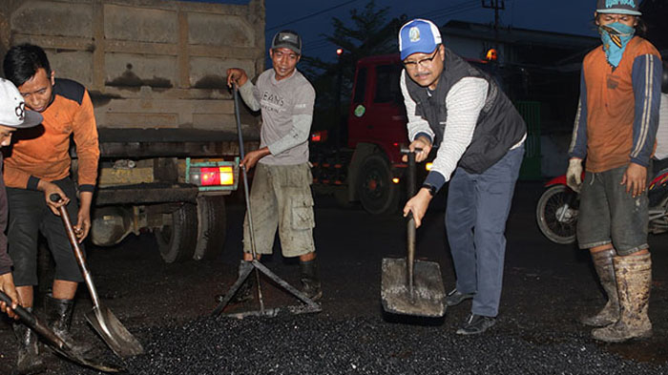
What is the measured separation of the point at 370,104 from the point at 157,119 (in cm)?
576

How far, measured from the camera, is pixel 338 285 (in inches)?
237

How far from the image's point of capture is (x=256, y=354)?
3871 millimetres

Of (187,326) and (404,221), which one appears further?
(404,221)

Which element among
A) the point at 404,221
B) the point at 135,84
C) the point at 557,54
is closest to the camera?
the point at 135,84

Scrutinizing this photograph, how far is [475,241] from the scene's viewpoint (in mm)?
4387

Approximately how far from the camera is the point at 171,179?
6.26 m

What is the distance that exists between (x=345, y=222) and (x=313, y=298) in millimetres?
5373

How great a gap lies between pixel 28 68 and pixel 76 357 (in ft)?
5.20

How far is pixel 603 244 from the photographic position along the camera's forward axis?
14.5ft

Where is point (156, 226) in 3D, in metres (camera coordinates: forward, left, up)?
(6.70, 1.79, -0.40)

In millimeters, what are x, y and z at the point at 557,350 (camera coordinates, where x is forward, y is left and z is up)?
(3896, -1321, -963)

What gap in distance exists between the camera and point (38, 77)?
3678mm

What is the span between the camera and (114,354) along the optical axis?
402 cm

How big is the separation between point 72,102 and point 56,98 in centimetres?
9

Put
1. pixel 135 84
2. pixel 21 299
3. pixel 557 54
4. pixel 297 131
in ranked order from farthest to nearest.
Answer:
pixel 557 54, pixel 135 84, pixel 297 131, pixel 21 299

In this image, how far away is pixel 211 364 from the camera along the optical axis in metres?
3.71

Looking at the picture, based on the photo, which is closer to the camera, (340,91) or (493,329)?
(493,329)

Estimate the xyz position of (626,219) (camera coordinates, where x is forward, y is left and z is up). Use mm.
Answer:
(4105, -1819, -202)

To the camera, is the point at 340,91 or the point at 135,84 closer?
the point at 135,84

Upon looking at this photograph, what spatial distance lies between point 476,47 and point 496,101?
31725 mm

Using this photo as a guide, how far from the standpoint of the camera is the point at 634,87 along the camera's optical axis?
401cm

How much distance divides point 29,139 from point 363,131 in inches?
315
